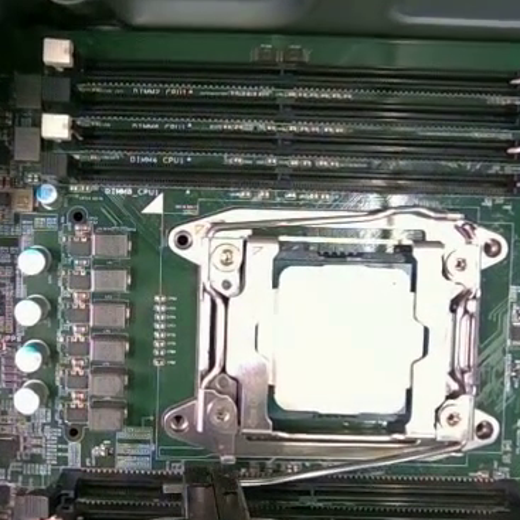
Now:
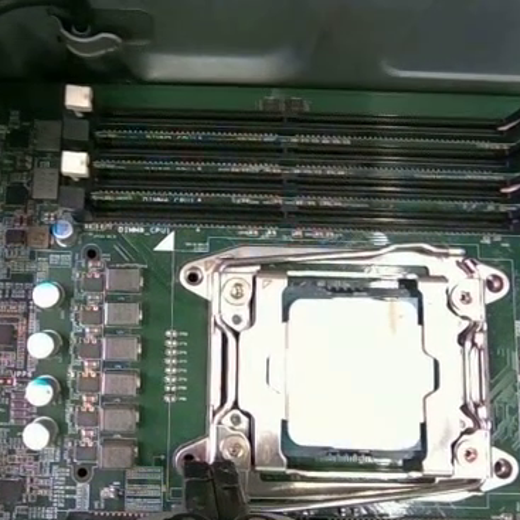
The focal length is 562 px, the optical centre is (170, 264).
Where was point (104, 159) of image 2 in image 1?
[88, 116]
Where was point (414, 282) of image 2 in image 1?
[409, 248]
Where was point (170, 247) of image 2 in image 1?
[159, 209]
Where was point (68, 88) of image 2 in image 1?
[47, 42]
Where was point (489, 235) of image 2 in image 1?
[491, 198]
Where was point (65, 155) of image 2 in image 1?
[46, 118]
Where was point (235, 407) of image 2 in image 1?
[223, 372]
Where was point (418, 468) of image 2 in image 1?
[401, 430]
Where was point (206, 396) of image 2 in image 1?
[194, 360]
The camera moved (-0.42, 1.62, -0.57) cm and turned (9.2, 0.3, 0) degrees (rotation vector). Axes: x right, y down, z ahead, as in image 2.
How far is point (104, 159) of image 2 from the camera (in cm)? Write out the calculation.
Same point in image 1: (88, 116)
Lens distortion: small
Corrected for the turn = (88, 116) rotated by (-9.2, -0.3, 0) degrees = (87, 209)
Shift in y = 209 - 159 = 50 px
Pixels from centre = 209 - 264 = -55 px
Depth = (focal length * move down - pixels from centre * move ahead) / shift = (562 * 1.62 - (-55) * (-0.57)) / 50 = (910.44 - 31.35) / 50 = 879.09 / 50 = 17.6 cm
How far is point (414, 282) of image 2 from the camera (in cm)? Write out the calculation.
Same point in image 1: (409, 248)
Lens distortion: small
Corrected for the turn = (409, 248) rotated by (-9.2, -0.3, 0) degrees = (408, 339)
Shift in y = 339 - 282 = 57 px
Pixels from centre = 339 - 264 = 75 px
Depth = (focal length * move down - pixels from centre * move ahead) / shift = (562 * 1.62 - 75 * (-0.57)) / 57 = (910.44 - (-42.75)) / 57 = 953.19 / 57 = 16.7 cm
